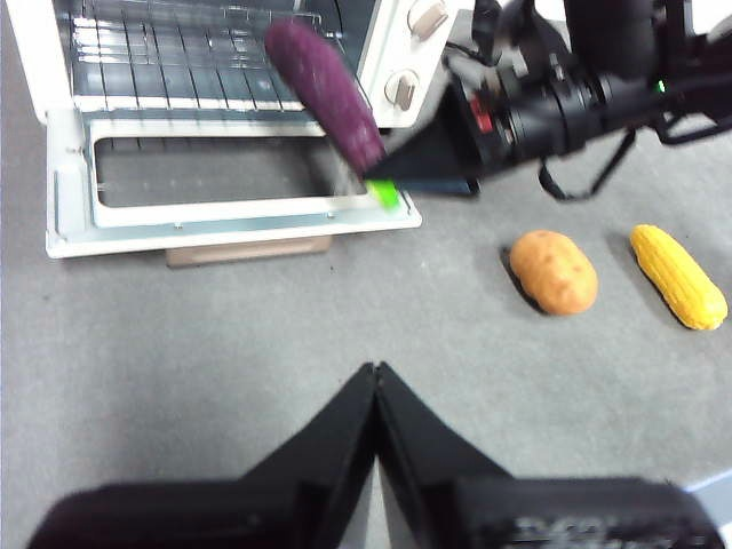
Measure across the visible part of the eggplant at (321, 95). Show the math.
Actual size ≈ 4.2 cm
Endpoints: (306, 108), (351, 73)
Apparent size = √((351 − 306)² + (108 − 73)²) = 57 px
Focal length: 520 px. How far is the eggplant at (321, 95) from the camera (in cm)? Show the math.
Distance from the camera = focal length × actual size / apparent size = 520 × 4.2 / 57 = 38.3 cm
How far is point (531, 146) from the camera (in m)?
0.328
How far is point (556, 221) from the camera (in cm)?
59.5
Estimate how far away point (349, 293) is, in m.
0.454
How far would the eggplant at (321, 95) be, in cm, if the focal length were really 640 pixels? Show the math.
Distance from the camera = focal length × actual size / apparent size = 640 × 4.2 / 57 = 47.2 cm
